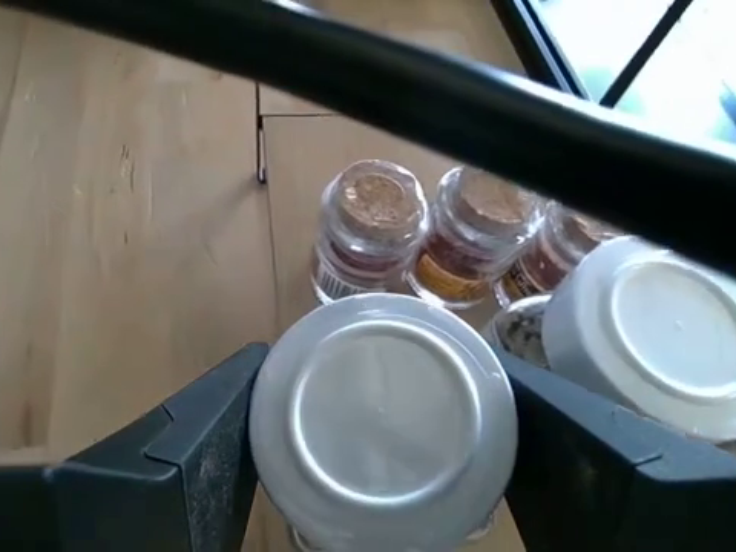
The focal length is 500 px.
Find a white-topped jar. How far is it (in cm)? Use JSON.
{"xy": [384, 402], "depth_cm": 8.1}
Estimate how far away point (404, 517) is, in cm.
7.4
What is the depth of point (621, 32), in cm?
43.6
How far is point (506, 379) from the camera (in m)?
0.09
